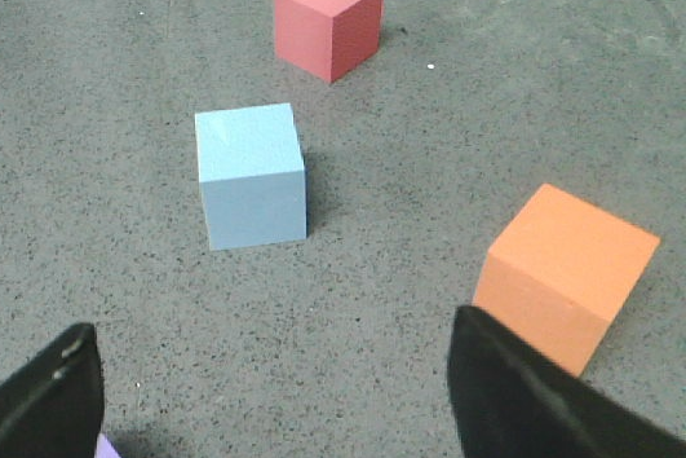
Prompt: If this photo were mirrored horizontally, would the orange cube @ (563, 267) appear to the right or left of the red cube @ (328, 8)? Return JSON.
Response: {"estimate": "left"}

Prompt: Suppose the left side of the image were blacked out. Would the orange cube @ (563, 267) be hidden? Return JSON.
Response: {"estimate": "no"}

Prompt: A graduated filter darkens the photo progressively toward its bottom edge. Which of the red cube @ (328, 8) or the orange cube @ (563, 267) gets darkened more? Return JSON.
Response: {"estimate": "the orange cube"}

